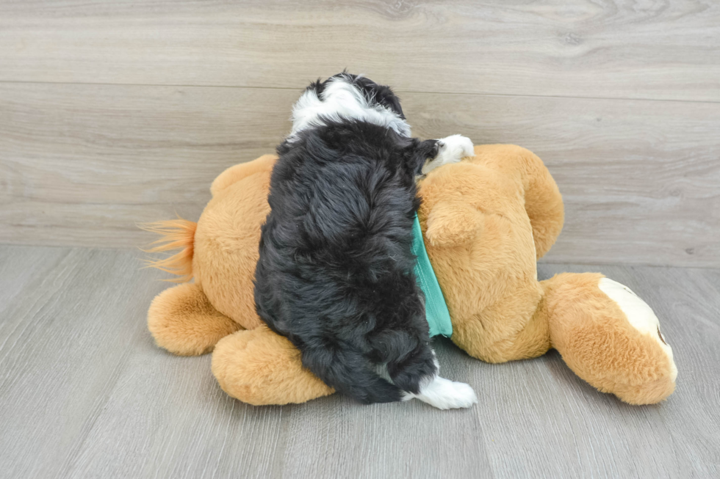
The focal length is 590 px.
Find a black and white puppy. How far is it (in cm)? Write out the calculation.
Pixel: (352, 246)
Edges: (337, 75), (369, 401)
Apparent size = √((369 - 337)² + (401 - 75)²) = 328 px
Real size ≈ 30.0 cm
Distance = focal length · real size / apparent size = 590 · 30.0 / 328 = 54.0 cm
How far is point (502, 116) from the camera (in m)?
0.744
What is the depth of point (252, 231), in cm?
62.5
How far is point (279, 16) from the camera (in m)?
0.706
